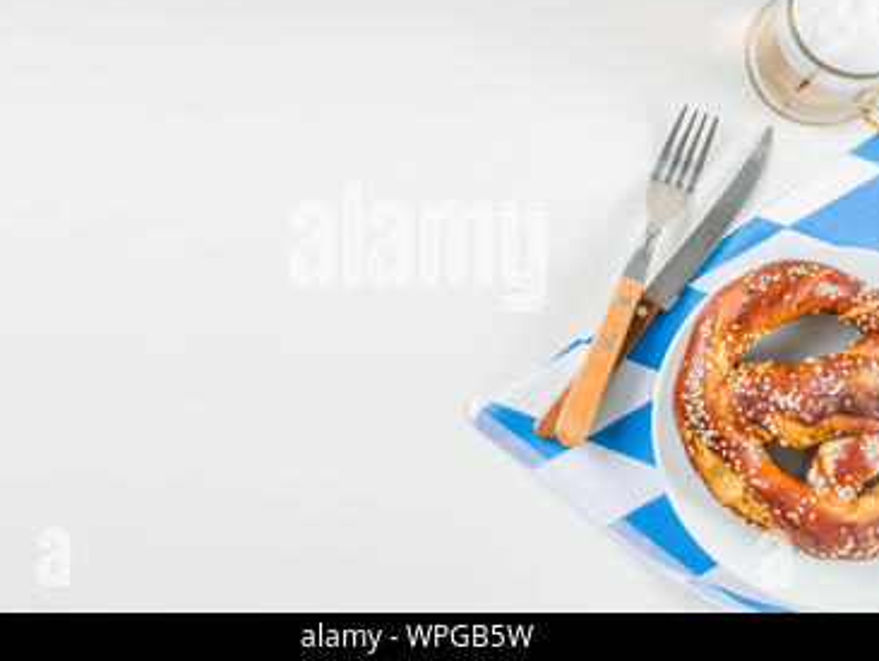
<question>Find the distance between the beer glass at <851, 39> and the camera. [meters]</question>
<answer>0.698 meters</answer>
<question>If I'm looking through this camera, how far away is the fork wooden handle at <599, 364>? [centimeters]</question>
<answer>73.4 centimeters</answer>
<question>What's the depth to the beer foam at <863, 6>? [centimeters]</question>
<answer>70.5 centimeters</answer>
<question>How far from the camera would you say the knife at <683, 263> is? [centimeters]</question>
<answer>74.2 centimeters</answer>
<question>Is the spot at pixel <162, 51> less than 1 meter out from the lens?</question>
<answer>yes</answer>
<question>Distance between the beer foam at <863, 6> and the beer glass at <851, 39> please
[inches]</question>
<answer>0.9 inches</answer>
